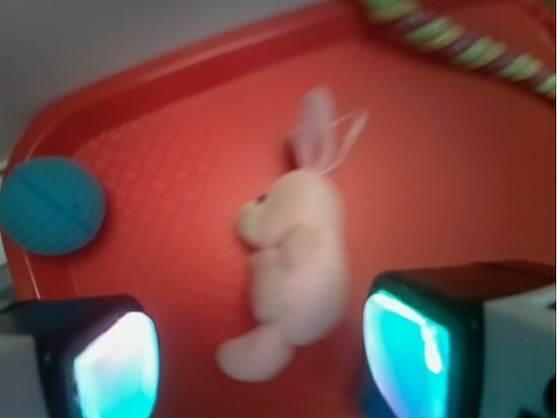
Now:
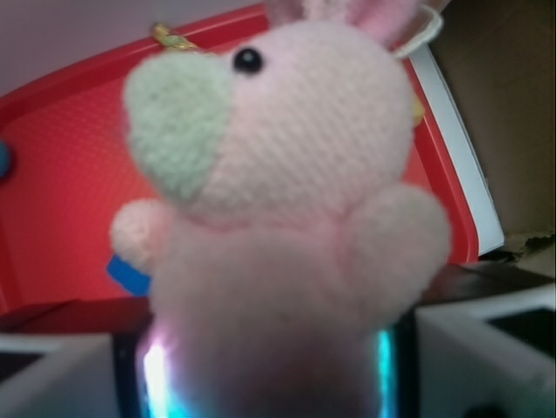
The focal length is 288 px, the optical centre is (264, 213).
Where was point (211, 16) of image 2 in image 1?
out of view
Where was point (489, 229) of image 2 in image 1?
out of view
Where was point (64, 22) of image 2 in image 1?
out of view
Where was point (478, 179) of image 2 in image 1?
out of view
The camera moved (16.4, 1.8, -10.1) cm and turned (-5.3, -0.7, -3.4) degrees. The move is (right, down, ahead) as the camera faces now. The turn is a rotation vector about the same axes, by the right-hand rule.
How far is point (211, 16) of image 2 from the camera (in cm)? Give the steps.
Same point in image 1: out of view, so can't triangulate
Depth by eye ≈ 24.4 cm
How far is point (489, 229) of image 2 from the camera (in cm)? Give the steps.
Same point in image 1: out of view, so can't triangulate
Depth by eye ≈ 25.8 cm
